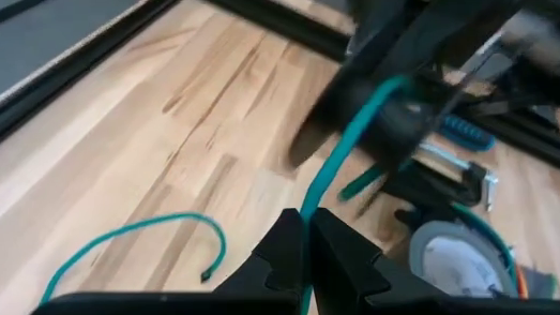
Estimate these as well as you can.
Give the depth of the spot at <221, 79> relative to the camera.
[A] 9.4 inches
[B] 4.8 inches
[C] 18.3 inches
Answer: [C]
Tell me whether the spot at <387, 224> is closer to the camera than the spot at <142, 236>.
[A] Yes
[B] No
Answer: [B]
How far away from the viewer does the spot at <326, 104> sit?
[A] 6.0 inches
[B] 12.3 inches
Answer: [A]
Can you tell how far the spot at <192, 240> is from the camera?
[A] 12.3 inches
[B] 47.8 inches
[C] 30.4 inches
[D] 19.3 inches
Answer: [A]
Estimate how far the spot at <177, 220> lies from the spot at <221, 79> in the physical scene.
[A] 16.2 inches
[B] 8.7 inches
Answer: [B]
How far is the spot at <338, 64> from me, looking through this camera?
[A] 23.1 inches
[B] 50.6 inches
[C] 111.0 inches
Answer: [A]
